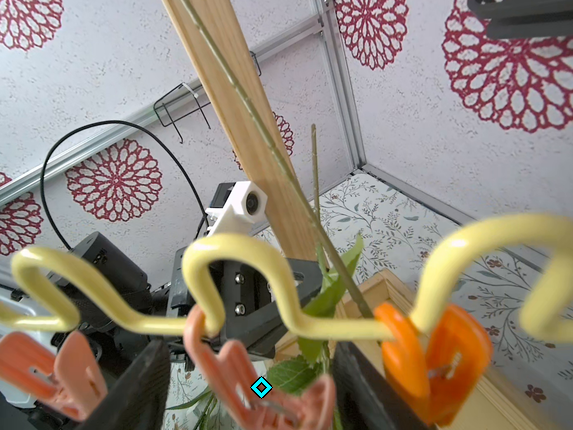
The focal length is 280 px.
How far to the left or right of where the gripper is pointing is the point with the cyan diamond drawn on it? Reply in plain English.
It comes to 0.3 cm to the right.

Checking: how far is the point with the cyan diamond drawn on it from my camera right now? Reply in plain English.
Roughly 9.3 cm.

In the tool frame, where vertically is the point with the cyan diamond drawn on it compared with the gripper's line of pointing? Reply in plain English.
Move 0.6 cm down.

